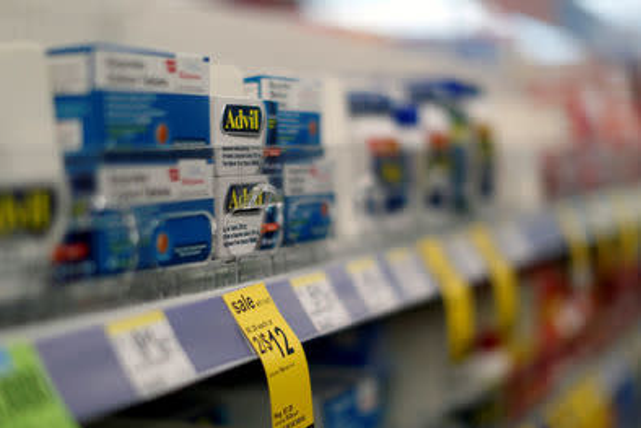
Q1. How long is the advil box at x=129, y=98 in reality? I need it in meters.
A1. I'd guess 0.102 m.

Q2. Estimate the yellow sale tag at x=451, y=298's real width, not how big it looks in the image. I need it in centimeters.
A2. Approximately 3.3 cm.

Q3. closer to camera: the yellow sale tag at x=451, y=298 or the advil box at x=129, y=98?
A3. That's the advil box.

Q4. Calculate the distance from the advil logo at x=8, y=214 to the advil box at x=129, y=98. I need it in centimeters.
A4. roughly 13.5 cm

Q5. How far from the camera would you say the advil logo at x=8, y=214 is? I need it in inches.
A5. The camera is 26.9 in from the advil logo at x=8, y=214.

